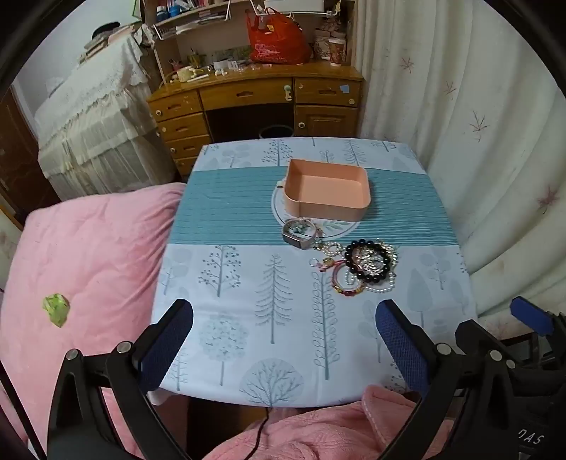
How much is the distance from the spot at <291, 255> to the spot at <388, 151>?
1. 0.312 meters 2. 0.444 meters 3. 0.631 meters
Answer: 2
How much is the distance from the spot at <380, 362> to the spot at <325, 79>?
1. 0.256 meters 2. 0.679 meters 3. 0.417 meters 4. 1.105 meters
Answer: 4
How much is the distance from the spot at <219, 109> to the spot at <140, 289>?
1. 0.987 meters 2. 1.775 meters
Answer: 1
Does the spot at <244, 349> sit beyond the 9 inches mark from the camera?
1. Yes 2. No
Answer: 1
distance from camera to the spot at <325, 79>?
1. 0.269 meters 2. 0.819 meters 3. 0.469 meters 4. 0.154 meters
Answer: 2
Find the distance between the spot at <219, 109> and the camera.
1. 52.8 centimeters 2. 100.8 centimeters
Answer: 2
